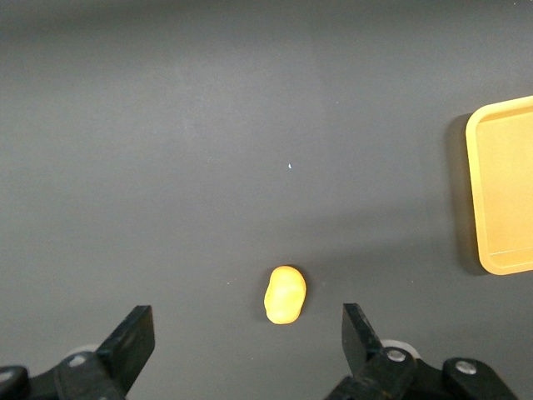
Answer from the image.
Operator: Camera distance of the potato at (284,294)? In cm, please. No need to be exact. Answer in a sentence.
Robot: From the viewpoint of this photo, the potato at (284,294) is 49 cm away.
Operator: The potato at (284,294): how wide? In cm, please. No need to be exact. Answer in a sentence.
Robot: In reality, the potato at (284,294) is 6 cm wide.
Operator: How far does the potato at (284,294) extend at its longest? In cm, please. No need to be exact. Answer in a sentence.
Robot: End to end, the potato at (284,294) spans about 9 cm.
